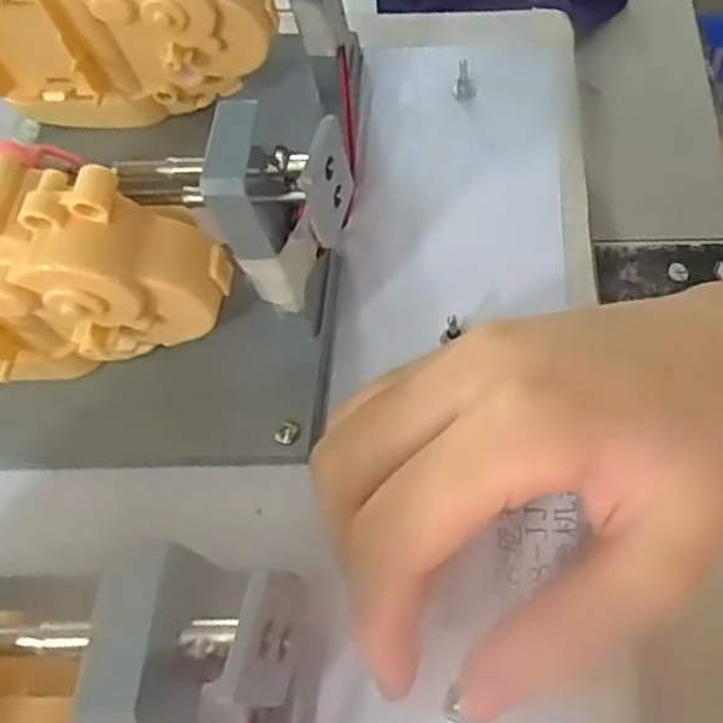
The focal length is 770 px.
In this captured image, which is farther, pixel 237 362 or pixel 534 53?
pixel 534 53

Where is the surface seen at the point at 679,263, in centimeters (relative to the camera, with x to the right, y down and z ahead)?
(13.6, -4.1, 30.8)

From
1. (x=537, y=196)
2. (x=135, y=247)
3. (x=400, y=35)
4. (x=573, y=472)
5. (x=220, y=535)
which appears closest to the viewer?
(x=573, y=472)

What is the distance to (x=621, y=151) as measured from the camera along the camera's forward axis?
0.338 metres

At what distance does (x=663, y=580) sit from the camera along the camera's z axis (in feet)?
0.533

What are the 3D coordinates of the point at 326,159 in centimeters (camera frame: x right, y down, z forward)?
(-0.8, -4.8, 18.1)

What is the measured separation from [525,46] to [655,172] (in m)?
0.097

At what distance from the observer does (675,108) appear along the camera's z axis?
34.2cm

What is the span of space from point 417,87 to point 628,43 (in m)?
0.151

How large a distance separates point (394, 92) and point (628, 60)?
5.86 inches

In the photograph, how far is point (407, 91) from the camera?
0.285 meters

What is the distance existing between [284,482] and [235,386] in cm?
3.1

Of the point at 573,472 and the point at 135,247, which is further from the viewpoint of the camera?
the point at 135,247

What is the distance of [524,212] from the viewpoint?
0.253 metres

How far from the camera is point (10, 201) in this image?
7.12 inches

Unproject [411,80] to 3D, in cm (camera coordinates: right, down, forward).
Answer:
(1.9, -10.9, 28.6)

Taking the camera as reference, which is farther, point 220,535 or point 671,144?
point 671,144

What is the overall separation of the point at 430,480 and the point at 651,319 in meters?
0.069

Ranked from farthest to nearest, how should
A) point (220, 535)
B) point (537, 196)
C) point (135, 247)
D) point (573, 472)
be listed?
point (537, 196) > point (220, 535) > point (135, 247) > point (573, 472)

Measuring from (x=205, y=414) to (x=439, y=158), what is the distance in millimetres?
118

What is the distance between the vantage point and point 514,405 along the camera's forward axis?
6.32 inches

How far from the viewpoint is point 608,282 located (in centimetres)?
31.4

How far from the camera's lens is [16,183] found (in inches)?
7.19
